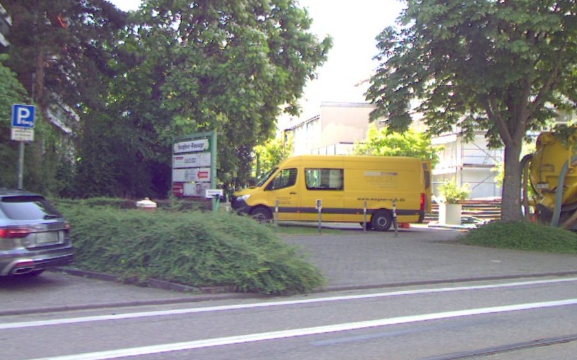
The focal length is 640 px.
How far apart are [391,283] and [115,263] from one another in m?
4.71

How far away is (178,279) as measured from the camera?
9.38 m

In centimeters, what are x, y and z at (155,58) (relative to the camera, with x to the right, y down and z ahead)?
(-597, -522, 2799)

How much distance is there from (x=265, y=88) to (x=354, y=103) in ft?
91.1

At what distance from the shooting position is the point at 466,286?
11029 millimetres

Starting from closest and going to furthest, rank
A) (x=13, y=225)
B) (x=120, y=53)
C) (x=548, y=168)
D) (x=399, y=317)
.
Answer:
(x=399, y=317), (x=13, y=225), (x=548, y=168), (x=120, y=53)

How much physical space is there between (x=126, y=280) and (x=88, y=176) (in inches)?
544

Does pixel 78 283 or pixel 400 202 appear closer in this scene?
pixel 78 283

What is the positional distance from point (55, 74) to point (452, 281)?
18.2 meters

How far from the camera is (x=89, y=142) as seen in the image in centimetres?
2255

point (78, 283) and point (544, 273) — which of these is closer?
point (78, 283)

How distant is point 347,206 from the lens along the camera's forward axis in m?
23.1

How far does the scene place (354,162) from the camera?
916 inches

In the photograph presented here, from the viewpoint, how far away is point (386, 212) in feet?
76.4

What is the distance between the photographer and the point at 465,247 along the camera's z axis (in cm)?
1716

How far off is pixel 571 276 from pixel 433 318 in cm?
595

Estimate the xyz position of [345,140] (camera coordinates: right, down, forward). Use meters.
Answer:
(3.81, -2.63, 45.53)

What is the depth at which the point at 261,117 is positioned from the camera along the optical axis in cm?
2758

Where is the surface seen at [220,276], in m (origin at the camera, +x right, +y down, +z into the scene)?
(-1.04, 1.41, 9.57)

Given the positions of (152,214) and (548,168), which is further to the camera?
(548,168)

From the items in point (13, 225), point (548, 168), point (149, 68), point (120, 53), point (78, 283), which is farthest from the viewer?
point (149, 68)

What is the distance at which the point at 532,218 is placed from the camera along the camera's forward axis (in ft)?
64.7

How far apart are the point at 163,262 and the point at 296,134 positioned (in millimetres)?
51992
